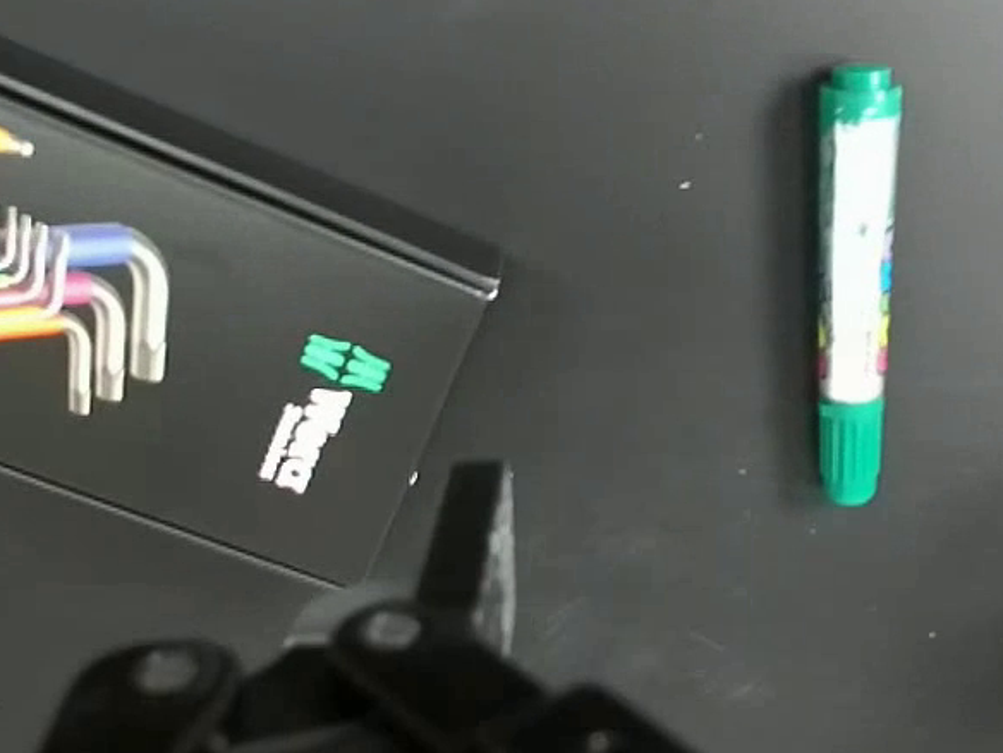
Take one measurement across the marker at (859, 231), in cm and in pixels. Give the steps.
Actual size ~ 11.9 cm
Edges: (858, 504), (861, 66)
Apparent size = sqrt((861 - 858)**2 + (504 - 66)**2) = 438 px
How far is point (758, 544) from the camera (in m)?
0.369
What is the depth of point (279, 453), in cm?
31.4
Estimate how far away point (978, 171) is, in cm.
32.9
